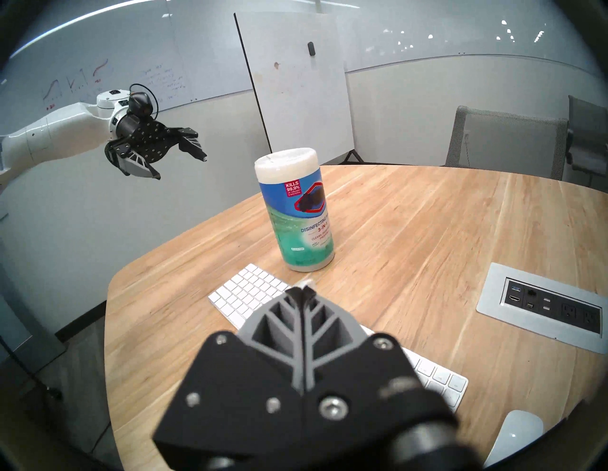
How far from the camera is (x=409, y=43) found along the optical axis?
1.888 m

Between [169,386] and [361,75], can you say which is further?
[361,75]

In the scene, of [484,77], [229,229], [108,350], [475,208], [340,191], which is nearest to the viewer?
[108,350]

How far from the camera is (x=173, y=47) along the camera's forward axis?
4.837 feet

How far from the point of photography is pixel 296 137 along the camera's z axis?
2.158 meters

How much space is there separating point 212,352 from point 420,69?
2.733 metres

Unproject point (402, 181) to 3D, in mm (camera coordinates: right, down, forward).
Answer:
(328, -158, 725)

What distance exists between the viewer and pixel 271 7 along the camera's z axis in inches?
74.32

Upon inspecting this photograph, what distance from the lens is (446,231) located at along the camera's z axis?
458 millimetres

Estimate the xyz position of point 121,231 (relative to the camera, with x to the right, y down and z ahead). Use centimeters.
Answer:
(-135.2, 1.5, 158.9)

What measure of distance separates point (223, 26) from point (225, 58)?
28.0 cm

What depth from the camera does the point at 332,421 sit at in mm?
47

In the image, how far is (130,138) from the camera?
0.341m

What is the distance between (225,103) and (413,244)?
6.614 feet

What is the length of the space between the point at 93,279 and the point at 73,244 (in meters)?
0.313

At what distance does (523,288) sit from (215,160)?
2097mm

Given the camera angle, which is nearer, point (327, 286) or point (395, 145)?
point (327, 286)

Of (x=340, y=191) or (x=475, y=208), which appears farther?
(x=340, y=191)

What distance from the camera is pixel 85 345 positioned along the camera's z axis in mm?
1360

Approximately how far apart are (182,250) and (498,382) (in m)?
0.714

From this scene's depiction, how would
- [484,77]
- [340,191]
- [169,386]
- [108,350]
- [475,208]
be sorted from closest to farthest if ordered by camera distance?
[169,386] < [108,350] < [475,208] < [340,191] < [484,77]

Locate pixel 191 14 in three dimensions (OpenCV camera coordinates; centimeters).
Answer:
(-86.3, -169.6, 146.2)

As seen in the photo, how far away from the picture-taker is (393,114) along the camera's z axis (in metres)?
2.377
